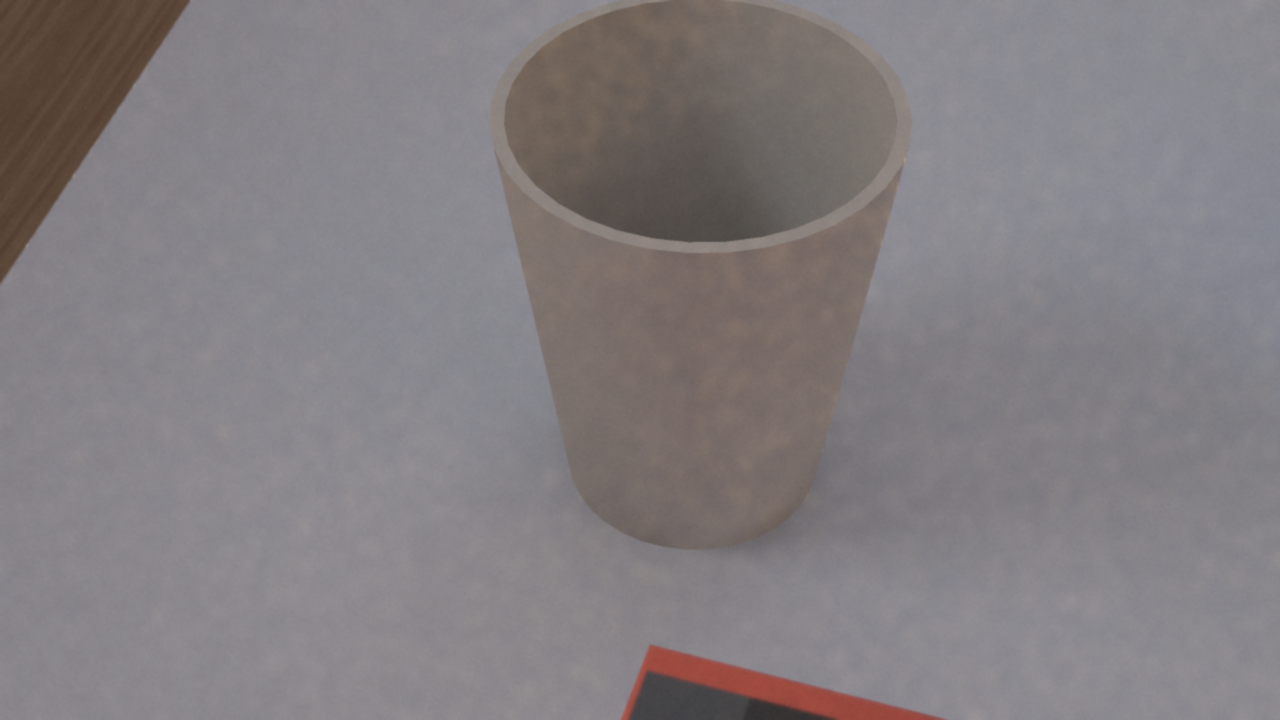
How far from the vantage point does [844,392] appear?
477mm

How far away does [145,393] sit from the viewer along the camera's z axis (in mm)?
478

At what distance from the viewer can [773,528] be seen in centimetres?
44.7

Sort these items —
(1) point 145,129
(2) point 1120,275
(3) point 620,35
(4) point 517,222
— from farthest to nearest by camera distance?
(1) point 145,129, (2) point 1120,275, (3) point 620,35, (4) point 517,222

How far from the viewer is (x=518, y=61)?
0.40 meters

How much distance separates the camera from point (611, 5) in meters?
0.42

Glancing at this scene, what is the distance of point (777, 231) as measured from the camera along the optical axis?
1.469ft

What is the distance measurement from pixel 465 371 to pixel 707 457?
0.09 m

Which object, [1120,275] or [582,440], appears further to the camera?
[1120,275]

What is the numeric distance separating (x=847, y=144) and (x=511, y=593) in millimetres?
124

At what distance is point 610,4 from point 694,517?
11.4cm

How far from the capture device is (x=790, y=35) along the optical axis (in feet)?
1.37

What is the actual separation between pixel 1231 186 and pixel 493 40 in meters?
0.22

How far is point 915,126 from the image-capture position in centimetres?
55.1

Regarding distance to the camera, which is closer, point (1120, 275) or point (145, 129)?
point (1120, 275)

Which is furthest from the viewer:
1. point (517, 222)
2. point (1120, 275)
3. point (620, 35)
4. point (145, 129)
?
point (145, 129)

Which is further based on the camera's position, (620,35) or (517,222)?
(620,35)

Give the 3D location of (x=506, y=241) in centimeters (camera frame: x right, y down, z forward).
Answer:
(-3.6, -3.2, 51.7)

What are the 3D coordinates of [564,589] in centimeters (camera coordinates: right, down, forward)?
(-1.7, 5.1, 43.4)

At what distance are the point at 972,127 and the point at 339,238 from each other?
181 mm

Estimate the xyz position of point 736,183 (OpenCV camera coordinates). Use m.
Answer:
(0.022, -0.041, 0.446)

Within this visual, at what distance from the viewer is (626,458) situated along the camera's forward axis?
0.42m

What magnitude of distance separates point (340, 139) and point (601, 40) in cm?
15.1
